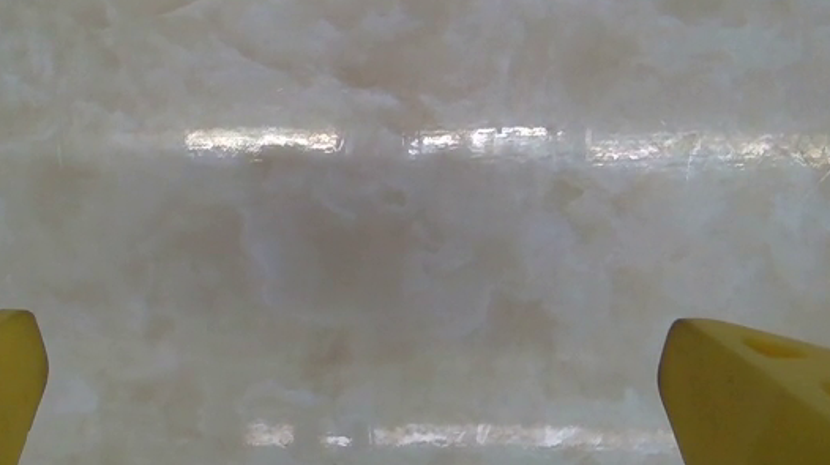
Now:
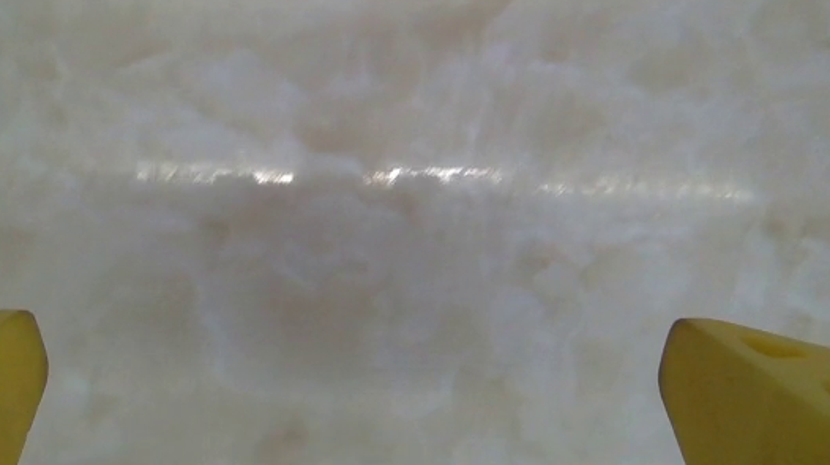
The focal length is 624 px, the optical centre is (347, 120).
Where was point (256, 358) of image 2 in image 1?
[300, 283]
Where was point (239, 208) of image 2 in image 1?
[280, 143]
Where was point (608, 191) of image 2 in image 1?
[640, 119]
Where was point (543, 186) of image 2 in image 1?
[576, 115]
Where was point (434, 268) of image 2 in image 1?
[469, 197]
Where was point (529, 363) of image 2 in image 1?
[563, 287]
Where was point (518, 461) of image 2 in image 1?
[553, 380]
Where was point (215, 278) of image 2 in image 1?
[260, 208]
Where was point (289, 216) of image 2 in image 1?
[328, 149]
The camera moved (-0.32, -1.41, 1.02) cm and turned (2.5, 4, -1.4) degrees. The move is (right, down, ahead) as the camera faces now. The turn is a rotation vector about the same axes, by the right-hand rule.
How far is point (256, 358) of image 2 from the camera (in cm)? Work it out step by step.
Same point in image 1: (300, 283)
Lens distortion: small
Corrected for the turn = (300, 283) rotated by (-2.5, -4, 1.4) degrees = (251, 312)
Disparity in y = 312 - 358 = -46 px
Pixels from centre = 312 - 120 = 192 px
Depth = (focal length * move down - pixels from centre * move ahead) / disparity = (624 * (-1.41) - 192 * 1.02) / (-46) = (-879.84 - 195.84) / (-46) = -1075.68 / (-46) = 23.4 cm
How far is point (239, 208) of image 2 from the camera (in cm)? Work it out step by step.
Same point in image 1: (280, 143)
Lens distortion: small
Corrected for the turn = (280, 143) rotated by (-2.5, -4, 1.4) degrees = (234, 168)
Disparity in y = 168 - 208 = -40 px
Pixels from centre = 168 - 120 = 48 px
Depth = (focal length * move down - pixels from centre * move ahead) / disparity = (624 * (-1.41) - 48 * 1.02) / (-40) = (-879.84 - 48.96) / (-40) = -928.8 / (-40) = 23.2 cm
